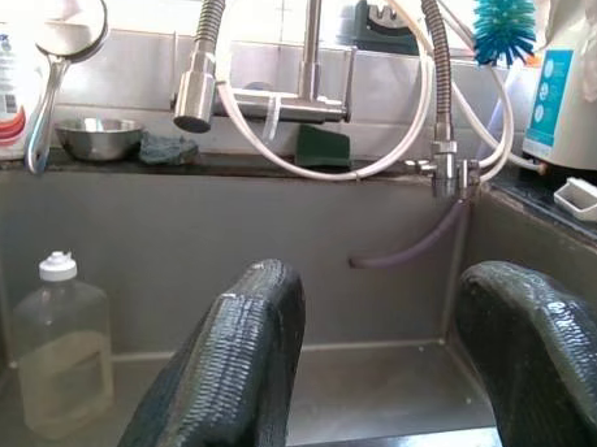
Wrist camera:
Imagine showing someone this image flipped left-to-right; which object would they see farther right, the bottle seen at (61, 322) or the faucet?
the bottle

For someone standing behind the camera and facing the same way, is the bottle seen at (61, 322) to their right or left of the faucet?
left

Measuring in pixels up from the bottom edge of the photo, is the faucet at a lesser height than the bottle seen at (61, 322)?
no

